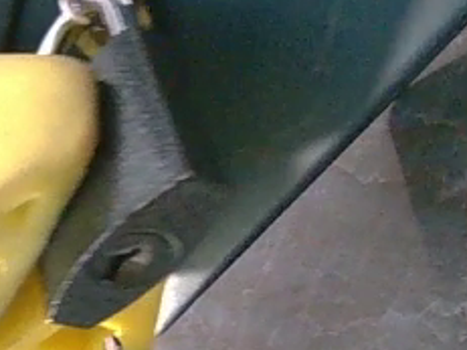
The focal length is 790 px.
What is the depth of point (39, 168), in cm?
10.0
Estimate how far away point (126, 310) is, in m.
0.121
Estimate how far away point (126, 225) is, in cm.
9.7
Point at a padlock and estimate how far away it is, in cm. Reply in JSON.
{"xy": [142, 207], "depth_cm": 9.4}
